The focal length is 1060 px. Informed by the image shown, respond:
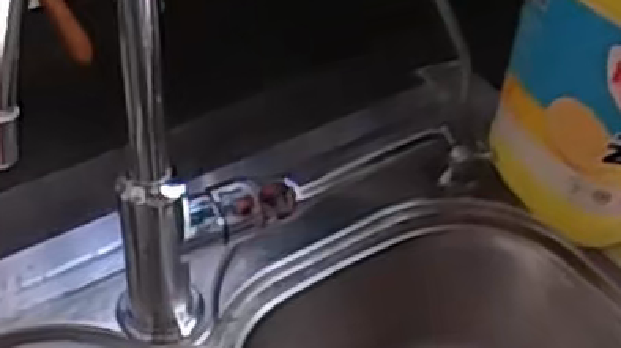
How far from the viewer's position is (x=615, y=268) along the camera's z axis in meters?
0.76

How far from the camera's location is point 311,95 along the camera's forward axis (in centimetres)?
105.8

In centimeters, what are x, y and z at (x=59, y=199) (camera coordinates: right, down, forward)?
(-18.4, 1.8, 77.1)

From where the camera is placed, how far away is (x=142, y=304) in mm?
677

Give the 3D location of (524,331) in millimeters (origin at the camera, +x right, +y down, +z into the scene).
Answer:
(162, 119, 811)

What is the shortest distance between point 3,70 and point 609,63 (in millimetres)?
397

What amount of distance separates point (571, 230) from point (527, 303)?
2.59 inches

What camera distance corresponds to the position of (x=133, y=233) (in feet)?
2.07

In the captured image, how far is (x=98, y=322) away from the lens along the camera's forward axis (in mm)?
688

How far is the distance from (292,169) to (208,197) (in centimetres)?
15.1

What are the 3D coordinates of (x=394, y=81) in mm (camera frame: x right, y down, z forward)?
(83, -91, 1035)

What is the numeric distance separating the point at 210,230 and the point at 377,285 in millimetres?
256

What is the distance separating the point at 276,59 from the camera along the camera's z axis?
1.05m

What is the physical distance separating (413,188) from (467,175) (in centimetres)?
4.3

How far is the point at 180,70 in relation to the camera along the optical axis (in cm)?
105.2

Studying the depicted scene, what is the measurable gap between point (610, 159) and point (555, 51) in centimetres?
7.7

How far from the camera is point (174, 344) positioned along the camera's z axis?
2.270 feet

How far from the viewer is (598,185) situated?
683 millimetres
